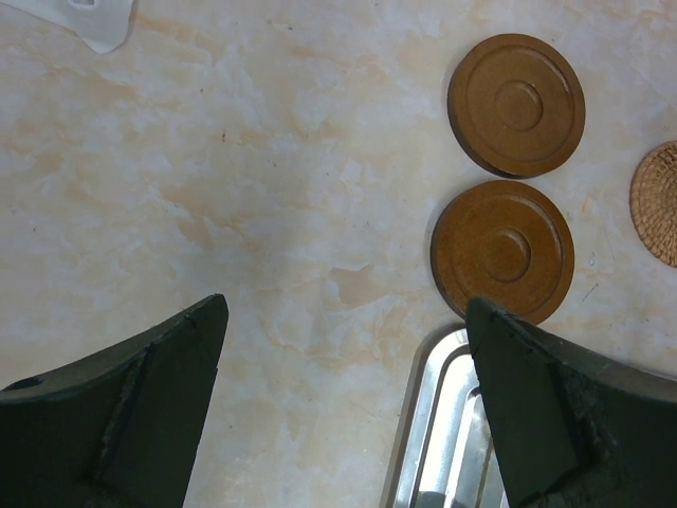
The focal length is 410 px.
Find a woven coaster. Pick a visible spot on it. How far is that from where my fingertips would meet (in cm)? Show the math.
Where the fingertips would meet: pixel (346, 308), depth ~ 14.9 cm
Woven coaster: pixel (654, 180), depth ~ 33.1 cm
Forward = object depth - fingertip depth = 33.1 - 14.9 = 18.2 cm
Right of the fingertips ~ 25.0 cm
Down from the fingertips ~ -7.9 cm
Total distance = sqrt(forward**2 + right**2 + down**2) = sqrt(18.2**2 + 25.0**2 + (-7.9)**2) = 31.9 cm
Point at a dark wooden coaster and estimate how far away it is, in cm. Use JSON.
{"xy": [501, 248], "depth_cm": 30.0}
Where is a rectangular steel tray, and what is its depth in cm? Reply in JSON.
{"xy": [442, 465], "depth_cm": 28.5}
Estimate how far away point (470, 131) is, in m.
0.30
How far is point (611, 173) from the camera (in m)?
0.33
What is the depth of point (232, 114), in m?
0.28
